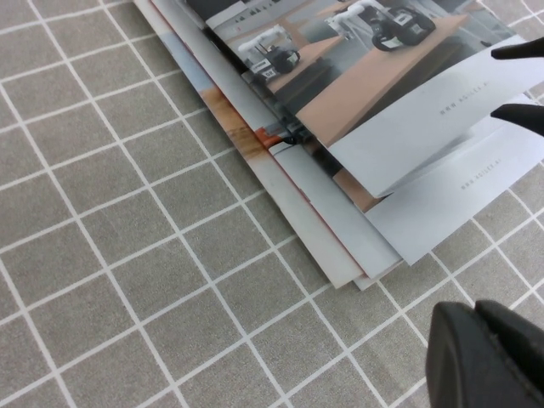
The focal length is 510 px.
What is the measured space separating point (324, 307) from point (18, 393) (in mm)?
174

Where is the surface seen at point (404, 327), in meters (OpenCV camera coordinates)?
(0.085, 0.073, 0.322)

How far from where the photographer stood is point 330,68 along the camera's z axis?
351 mm

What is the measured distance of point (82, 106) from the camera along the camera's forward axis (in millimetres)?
360

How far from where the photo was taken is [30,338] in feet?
0.909

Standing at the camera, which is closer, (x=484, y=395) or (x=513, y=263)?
(x=484, y=395)

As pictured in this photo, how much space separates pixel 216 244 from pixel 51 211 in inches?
4.03

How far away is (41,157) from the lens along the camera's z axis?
0.334 m

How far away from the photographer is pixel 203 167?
0.352 meters

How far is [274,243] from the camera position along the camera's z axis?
33.2 centimetres

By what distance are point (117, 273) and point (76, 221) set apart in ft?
0.142

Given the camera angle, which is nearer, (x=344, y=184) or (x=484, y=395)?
(x=484, y=395)

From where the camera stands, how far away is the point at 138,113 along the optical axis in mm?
365

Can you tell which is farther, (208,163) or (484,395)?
(208,163)

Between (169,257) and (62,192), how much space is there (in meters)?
0.080

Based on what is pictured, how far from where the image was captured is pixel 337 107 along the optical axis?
0.333 metres

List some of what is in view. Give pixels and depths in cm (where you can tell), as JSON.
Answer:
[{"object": "orange-and-blue cover", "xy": [247, 140], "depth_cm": 36.5}, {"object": "leaf", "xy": [425, 119]}]

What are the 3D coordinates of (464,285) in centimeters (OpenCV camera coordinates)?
(13.1, 4.9, 34.5)
